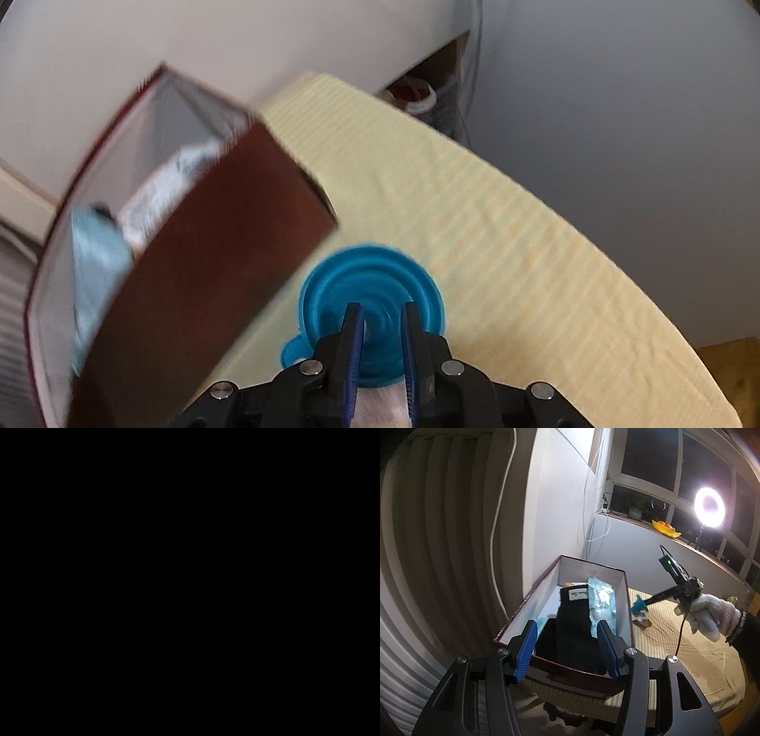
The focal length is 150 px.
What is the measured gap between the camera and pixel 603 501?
0.948 metres

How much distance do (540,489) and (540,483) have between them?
1.2 centimetres

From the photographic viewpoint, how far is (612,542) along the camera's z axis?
30.31 inches

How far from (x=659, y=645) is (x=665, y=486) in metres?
1.531

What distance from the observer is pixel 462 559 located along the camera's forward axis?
0.666 feet

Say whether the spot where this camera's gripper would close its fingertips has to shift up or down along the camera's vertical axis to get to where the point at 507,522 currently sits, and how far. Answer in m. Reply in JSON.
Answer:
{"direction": "up", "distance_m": 0.119}

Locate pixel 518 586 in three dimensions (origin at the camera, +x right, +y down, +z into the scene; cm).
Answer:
(-7.8, 0.2, 22.7)

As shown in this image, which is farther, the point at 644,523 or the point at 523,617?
the point at 644,523

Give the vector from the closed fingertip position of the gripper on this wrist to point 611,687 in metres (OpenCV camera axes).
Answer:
(0.059, 0.099, 0.021)

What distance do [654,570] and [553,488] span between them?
0.770 meters

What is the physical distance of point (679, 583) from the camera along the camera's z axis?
250mm

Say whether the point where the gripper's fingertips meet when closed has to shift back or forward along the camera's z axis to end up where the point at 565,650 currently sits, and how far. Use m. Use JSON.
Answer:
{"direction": "forward", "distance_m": 0.085}

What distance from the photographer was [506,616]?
0.215 meters

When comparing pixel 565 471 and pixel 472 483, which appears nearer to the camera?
pixel 472 483

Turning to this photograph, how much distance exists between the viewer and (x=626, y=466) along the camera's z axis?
3.286 feet

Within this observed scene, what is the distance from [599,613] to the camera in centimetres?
26.2

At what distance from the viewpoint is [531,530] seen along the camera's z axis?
19.5 centimetres

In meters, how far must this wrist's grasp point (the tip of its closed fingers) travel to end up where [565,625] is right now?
0.126

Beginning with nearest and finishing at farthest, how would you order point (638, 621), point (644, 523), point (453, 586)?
1. point (453, 586)
2. point (638, 621)
3. point (644, 523)

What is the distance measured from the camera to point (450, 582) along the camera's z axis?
0.644 ft

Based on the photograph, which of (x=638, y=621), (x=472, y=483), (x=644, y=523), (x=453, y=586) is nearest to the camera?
(x=472, y=483)

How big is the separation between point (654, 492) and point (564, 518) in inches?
53.23

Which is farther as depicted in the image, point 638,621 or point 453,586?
point 638,621

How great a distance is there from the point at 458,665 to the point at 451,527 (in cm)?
20.1

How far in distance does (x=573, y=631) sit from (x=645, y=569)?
2.364 feet

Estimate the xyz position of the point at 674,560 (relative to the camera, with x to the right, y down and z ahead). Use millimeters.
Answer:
(262, -60, 283)

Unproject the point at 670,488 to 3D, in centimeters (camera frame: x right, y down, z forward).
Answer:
(104.4, -97.9, 94.9)
